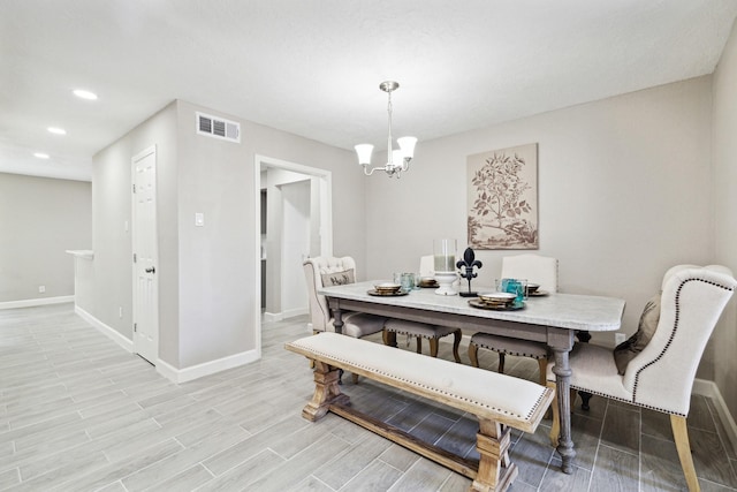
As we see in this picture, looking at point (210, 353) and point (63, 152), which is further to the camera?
point (63, 152)

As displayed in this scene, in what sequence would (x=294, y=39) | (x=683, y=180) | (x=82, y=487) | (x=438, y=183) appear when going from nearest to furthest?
1. (x=82, y=487)
2. (x=294, y=39)
3. (x=683, y=180)
4. (x=438, y=183)

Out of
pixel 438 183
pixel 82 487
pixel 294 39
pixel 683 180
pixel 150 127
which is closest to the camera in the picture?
pixel 82 487

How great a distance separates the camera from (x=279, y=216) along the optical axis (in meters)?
5.21

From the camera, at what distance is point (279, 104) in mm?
3033

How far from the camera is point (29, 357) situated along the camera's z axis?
139 inches

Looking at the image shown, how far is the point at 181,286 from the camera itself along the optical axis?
2.91 meters

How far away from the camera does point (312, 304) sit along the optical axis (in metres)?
3.04

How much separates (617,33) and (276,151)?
301cm

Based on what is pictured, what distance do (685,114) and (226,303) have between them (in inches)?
165

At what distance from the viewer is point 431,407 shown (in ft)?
7.88

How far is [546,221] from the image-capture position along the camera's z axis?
3.31 meters

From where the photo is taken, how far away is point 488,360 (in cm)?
330

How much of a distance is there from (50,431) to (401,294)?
241cm

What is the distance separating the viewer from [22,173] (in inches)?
236

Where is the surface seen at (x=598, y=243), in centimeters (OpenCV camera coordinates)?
(206, -2, 304)

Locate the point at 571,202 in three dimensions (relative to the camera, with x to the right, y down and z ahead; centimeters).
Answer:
(190, -41, 317)

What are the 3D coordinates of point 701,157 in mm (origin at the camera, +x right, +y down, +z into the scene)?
(2561, -681, 2602)

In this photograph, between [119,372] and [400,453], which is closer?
[400,453]

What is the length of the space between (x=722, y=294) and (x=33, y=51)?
3.93 m

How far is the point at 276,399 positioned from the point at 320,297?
2.81 ft

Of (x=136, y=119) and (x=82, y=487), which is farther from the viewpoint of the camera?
(x=136, y=119)

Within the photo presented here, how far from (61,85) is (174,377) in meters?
2.51
